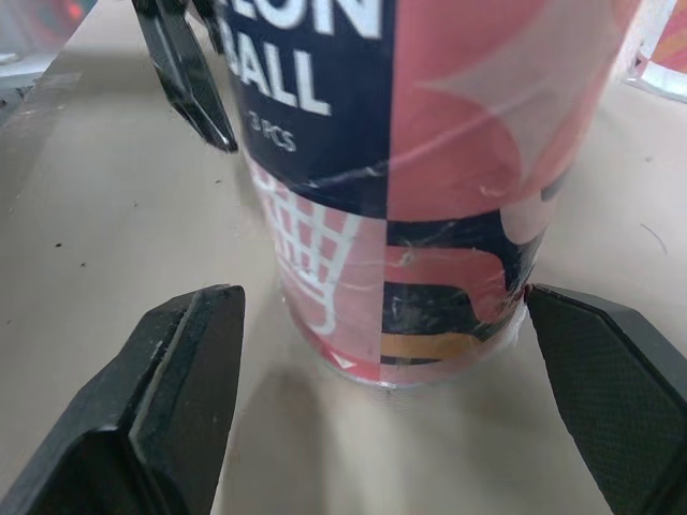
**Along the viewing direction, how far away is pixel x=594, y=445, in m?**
Its depth is about 0.07 meters.

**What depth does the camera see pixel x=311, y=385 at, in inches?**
Approximately 4 inches.

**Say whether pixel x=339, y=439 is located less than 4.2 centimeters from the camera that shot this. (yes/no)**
No.

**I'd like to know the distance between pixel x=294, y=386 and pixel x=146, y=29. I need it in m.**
Around 0.13 meters, point to point.

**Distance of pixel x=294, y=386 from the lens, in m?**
It's roughly 0.10 meters from the lens.

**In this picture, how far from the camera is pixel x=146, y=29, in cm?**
The camera is 14 centimeters from pixel x=146, y=29.

